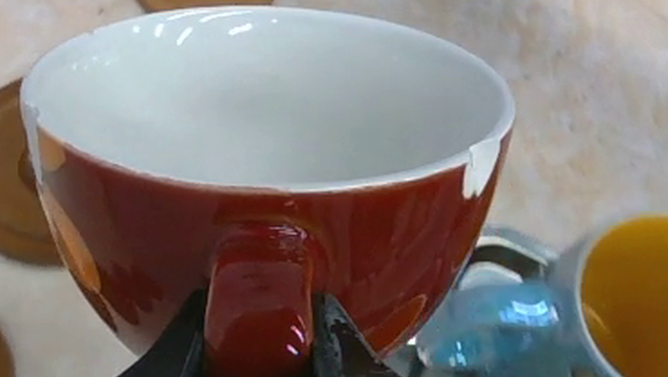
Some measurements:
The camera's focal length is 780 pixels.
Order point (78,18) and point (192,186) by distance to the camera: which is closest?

point (192,186)

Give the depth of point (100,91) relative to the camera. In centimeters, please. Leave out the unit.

19.1

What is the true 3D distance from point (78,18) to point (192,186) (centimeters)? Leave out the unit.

34.9

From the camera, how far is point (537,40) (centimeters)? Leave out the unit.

50.5

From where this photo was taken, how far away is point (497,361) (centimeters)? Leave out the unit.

36.3

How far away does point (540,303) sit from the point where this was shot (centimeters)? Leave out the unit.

31.7

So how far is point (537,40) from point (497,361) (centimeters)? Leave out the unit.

22.9

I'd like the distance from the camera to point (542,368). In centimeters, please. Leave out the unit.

33.4

